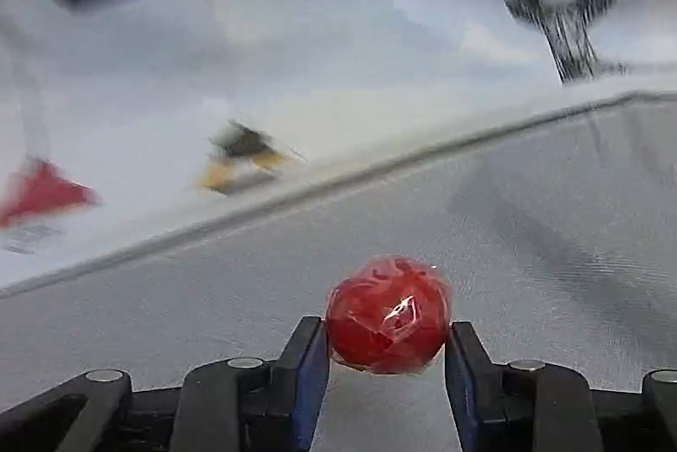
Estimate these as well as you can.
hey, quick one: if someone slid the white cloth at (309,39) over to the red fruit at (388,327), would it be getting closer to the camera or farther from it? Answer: Closer.
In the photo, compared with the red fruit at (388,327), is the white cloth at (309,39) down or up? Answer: Up.
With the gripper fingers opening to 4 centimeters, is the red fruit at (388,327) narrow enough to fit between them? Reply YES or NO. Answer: YES.
